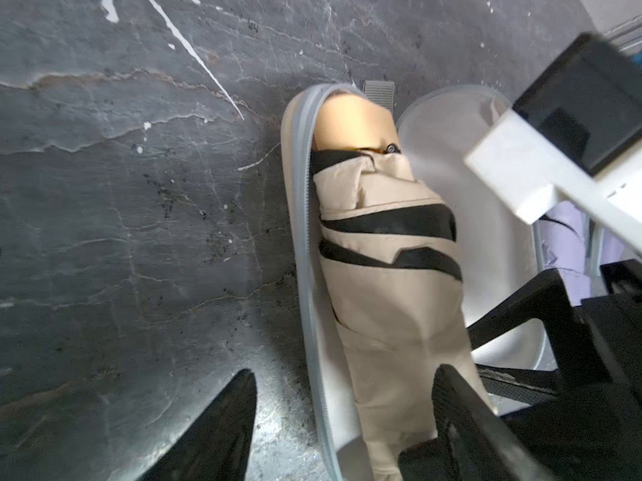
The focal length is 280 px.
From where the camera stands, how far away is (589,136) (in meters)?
0.068

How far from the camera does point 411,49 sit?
0.203 metres

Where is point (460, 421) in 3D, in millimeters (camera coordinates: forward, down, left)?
(71, 43, -36)

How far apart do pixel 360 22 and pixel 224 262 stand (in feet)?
0.541

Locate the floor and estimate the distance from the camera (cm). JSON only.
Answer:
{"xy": [116, 204], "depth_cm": 11.2}

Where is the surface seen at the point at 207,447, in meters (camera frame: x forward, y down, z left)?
(0.069, 0.044, 0.025)

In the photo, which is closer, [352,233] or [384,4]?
[352,233]

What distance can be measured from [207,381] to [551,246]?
304mm

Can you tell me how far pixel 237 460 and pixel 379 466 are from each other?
0.060 metres

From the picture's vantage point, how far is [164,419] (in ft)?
0.384

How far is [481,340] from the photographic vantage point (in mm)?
148

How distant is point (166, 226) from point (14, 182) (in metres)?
0.043

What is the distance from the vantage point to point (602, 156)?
0.067 metres

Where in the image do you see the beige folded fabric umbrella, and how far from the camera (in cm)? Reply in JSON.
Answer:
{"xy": [389, 292], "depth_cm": 10.5}

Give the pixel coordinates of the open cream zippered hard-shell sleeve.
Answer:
(304, 256)

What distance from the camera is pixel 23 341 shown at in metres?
0.099

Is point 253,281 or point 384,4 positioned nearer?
point 253,281

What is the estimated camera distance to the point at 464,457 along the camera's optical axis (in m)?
0.069

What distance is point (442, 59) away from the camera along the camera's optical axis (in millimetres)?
223

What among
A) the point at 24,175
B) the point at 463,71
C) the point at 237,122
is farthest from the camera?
the point at 463,71
